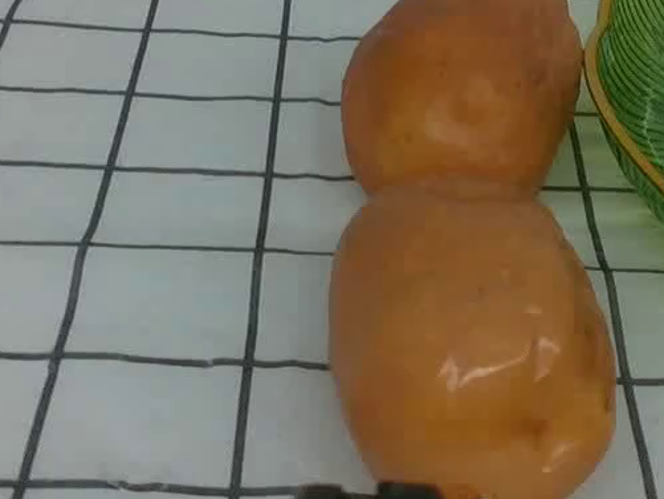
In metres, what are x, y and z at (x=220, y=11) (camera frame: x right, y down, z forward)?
(-0.039, -0.084, 0.427)

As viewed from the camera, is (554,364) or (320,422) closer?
(554,364)

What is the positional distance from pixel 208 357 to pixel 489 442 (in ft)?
0.31

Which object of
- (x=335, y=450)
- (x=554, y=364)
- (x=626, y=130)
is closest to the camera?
(x=554, y=364)

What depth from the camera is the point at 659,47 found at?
1.284 ft

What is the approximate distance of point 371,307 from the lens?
24.9 cm

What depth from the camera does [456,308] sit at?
239 millimetres

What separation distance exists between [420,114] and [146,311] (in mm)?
88

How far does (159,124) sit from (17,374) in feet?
0.36

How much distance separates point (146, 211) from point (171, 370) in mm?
62

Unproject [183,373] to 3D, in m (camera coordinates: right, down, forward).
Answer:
(-0.037, 0.031, 0.297)

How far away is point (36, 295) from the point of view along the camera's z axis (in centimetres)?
31.6

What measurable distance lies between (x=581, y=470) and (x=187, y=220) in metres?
0.14

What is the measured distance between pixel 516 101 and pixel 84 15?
0.18 m

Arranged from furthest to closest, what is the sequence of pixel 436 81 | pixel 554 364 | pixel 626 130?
pixel 626 130, pixel 436 81, pixel 554 364

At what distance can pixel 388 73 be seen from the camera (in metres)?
0.32

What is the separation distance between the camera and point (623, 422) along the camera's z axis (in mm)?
295

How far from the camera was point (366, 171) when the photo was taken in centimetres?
32.9

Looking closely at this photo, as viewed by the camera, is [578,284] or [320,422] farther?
[320,422]

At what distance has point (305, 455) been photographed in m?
0.28

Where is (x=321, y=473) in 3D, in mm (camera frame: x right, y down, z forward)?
(-2, 52, 276)

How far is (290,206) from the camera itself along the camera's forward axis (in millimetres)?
348

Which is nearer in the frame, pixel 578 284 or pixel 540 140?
pixel 578 284
